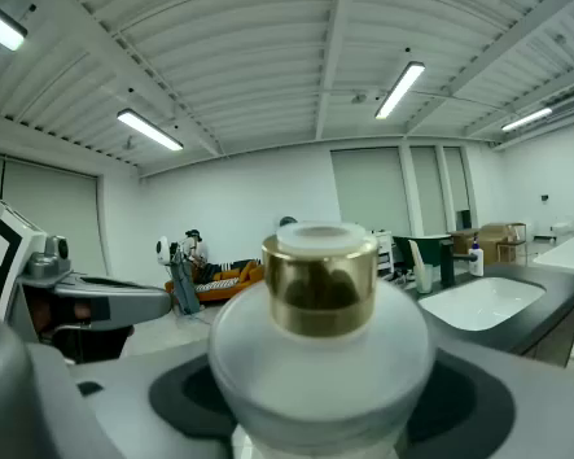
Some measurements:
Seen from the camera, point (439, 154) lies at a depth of 3.26 m.
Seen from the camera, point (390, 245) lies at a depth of 2.93 m.
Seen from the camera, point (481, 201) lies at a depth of 3.05 m.
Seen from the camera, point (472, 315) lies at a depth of 0.42 m.
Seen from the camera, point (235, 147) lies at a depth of 3.48 m.
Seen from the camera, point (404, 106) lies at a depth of 2.56 m.
